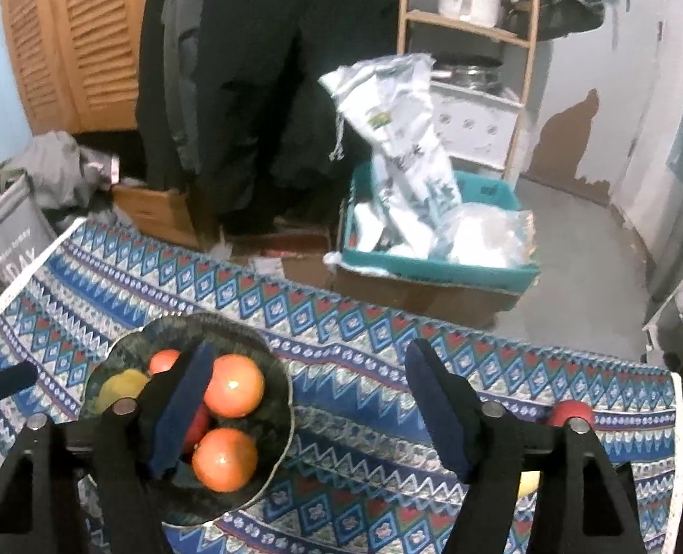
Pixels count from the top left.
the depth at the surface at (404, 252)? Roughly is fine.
It's 55 centimetres away.
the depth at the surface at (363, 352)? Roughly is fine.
It's 35 centimetres away.
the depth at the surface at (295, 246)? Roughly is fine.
It's 81 centimetres away.
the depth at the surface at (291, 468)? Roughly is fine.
It's 26 centimetres away.
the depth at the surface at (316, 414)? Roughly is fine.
It's 30 centimetres away.
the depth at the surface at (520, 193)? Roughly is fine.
It's 133 centimetres away.
